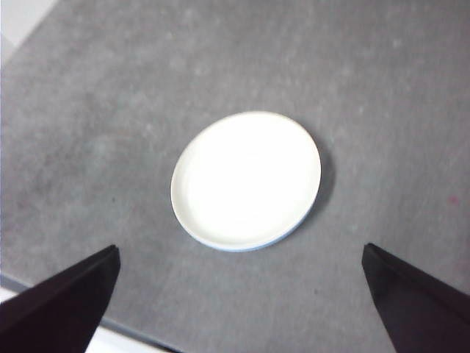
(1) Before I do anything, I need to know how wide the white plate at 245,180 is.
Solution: 200 millimeters.
